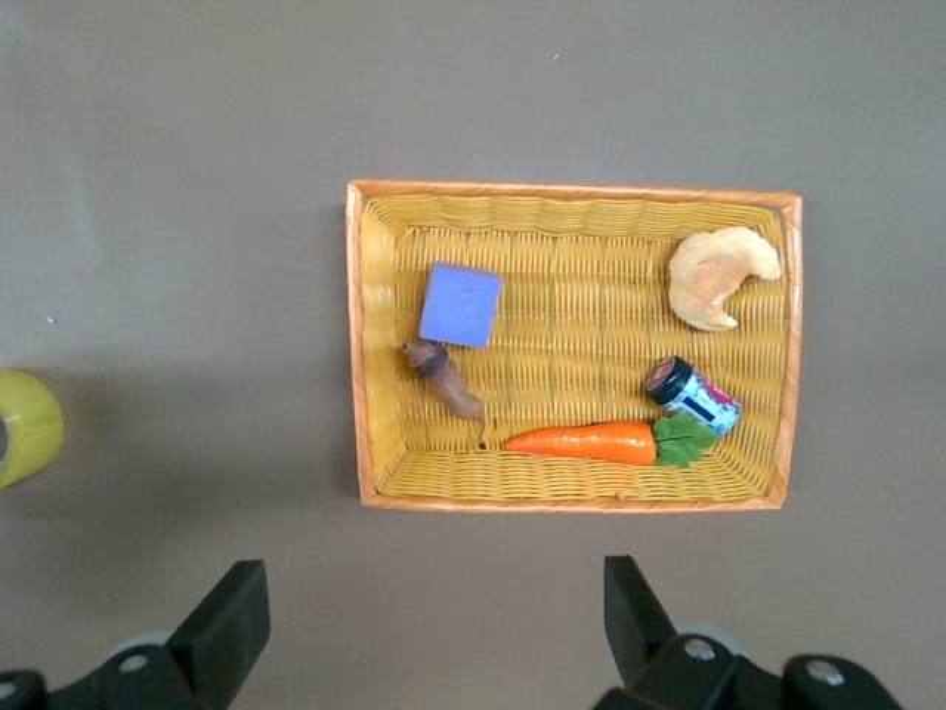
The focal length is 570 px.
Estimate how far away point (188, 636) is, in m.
0.114
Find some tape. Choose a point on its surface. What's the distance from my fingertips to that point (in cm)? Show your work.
Where the fingertips would meet: pixel (438, 565), depth ~ 16.4 cm
Tape: pixel (22, 429), depth ~ 51.1 cm
Forward = object depth - fingertip depth = 51.1 - 16.4 = 34.7 cm
Right of the fingertips ~ -39.9 cm
Down from the fingertips ~ 0.6 cm
Total distance = sqrt(forward**2 + right**2 + down**2) = sqrt(34.7**2 + (-39.9)**2 + 0.6**2) = 52.9 cm
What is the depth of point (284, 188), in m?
0.533
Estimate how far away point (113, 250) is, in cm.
53.6
